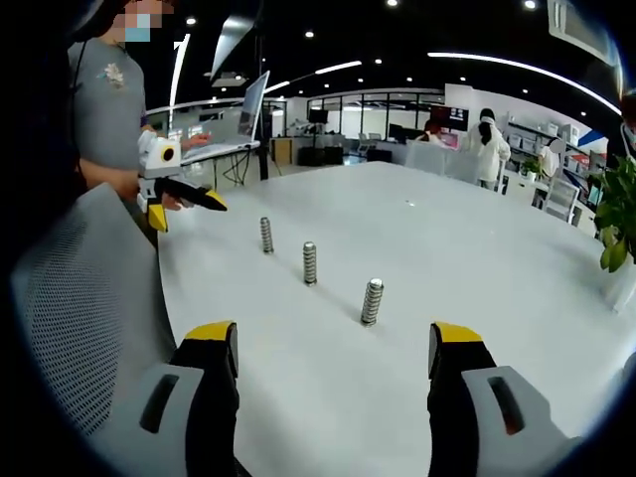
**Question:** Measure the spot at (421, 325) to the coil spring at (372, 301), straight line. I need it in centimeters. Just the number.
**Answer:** 6.9

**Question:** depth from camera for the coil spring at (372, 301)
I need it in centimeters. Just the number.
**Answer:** 19.0

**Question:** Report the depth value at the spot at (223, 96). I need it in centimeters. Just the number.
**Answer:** 432.3

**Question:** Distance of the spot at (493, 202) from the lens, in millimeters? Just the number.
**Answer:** 633

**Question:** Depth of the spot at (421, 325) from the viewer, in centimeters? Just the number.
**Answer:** 19.5

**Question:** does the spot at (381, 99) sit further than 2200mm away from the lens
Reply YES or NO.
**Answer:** YES

